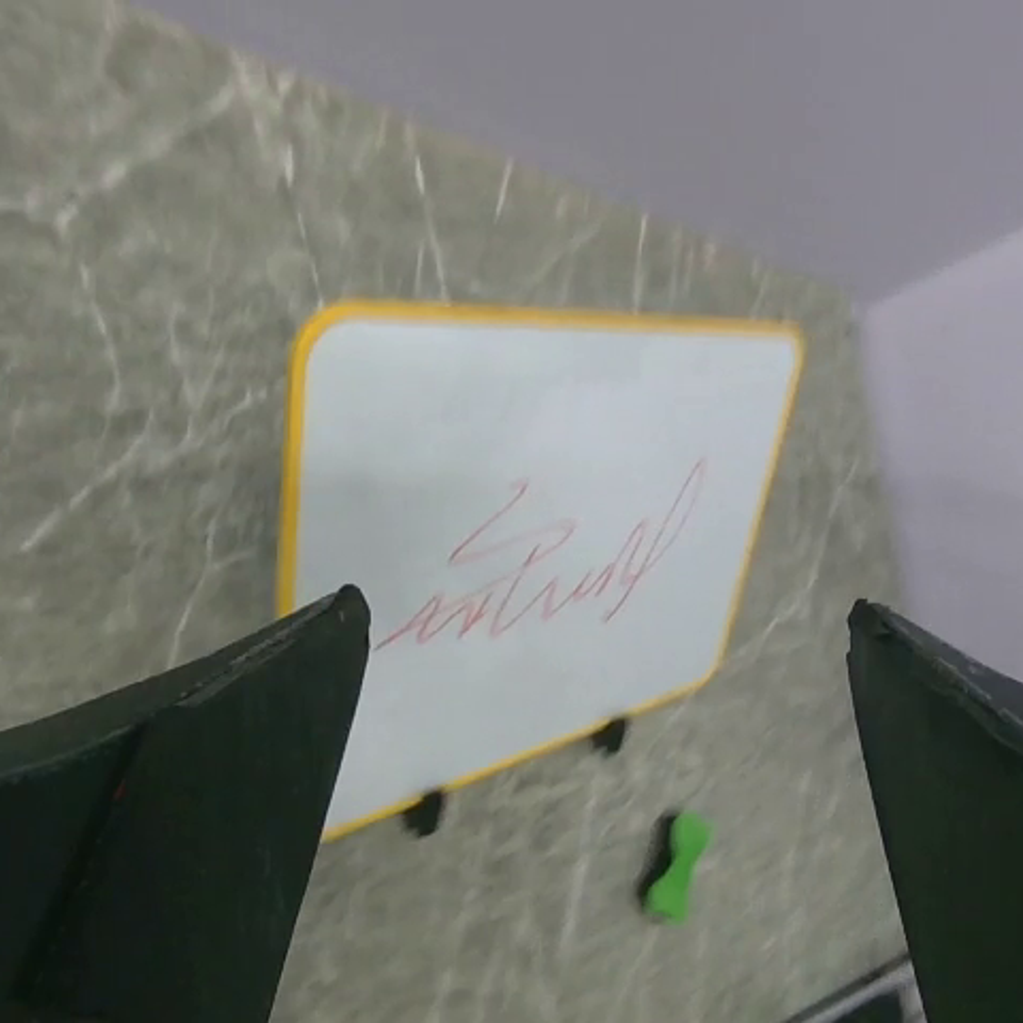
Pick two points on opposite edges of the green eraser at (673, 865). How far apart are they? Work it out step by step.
Actual size ≈ 7.4 cm
Opposite edges: (659, 915), (690, 813)
Size in pixels = √((690 - 659)² + (915 - 813)²) = 107 px
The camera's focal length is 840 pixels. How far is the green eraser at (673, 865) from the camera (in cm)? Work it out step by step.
Distance = focal length × actual size / size in pixels = 840 × 7.4 / 107 = 58.1 cm
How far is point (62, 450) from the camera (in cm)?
41.9
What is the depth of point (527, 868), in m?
0.54
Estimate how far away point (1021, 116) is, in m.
0.72
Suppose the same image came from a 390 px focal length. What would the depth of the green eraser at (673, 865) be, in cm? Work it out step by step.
Distance = focal length × actual size / size in pixels = 390 × 7.4 / 107 = 27.0 cm
